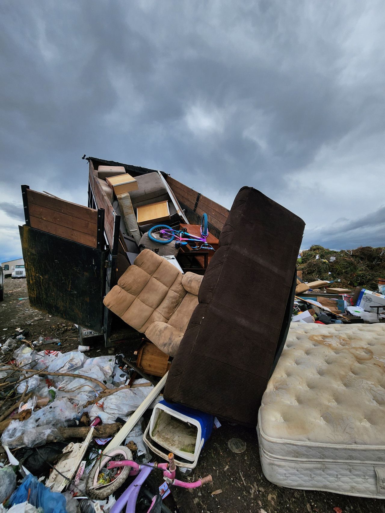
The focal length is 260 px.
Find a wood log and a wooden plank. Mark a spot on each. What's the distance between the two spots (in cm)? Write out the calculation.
Wood log: at (86, 429), depth ~ 182.0 cm
Wooden plank: at (136, 416), depth ~ 188.3 cm
Offset in the image plane ~ 34.2 cm
Depth offset = 188.3 - 182.0 = 6.3 cm
Distance = sqrt(offset in the image plane**2 + depth offset**2) = sqrt(34.2**2 + 6.3**2) = 34.8 cm
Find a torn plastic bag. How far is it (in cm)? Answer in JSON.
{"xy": [120, 403], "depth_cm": 205.8}
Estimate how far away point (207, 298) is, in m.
1.820
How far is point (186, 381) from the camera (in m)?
1.635
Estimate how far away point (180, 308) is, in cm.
261.2
